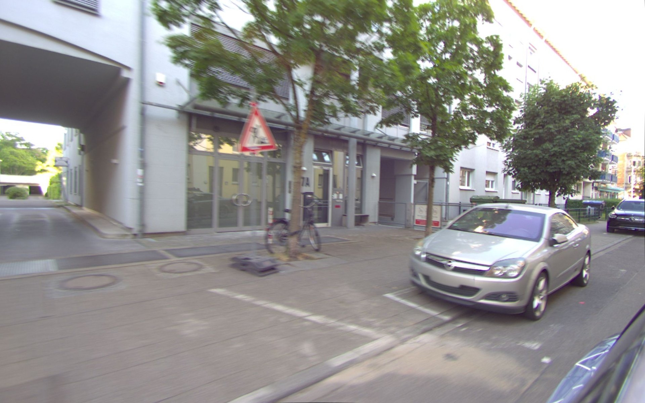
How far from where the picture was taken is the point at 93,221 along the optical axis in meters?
10.9

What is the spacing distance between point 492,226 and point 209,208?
788cm

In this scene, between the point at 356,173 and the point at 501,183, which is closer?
the point at 356,173

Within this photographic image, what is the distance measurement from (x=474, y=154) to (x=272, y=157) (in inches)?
582

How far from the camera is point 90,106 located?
42.9ft

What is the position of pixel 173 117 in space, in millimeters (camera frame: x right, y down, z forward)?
(-4026, -2154, 9298)

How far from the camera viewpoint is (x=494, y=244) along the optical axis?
450 centimetres

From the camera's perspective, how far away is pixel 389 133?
13541mm

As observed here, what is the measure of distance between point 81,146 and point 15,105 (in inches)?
159

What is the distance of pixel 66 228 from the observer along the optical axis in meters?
10.0

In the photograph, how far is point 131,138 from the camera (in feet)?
28.4

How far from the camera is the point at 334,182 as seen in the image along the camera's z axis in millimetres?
16115

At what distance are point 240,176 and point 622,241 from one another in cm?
1389

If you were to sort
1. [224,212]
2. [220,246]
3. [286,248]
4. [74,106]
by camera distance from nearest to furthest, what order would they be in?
[286,248], [220,246], [224,212], [74,106]

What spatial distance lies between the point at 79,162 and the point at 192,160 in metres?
13.4

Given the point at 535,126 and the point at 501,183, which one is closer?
the point at 535,126

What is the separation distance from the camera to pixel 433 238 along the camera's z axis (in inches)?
198

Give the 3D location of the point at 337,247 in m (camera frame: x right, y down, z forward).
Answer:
(0.47, 1.17, 8.13)

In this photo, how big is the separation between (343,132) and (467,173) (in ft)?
40.9

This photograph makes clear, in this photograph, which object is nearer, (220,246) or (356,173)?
(220,246)

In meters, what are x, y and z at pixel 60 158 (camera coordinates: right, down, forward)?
(-18.86, -2.76, 24.46)

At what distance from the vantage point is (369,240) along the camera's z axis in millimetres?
9423

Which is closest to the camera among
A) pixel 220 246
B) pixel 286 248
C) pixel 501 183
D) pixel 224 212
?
pixel 286 248
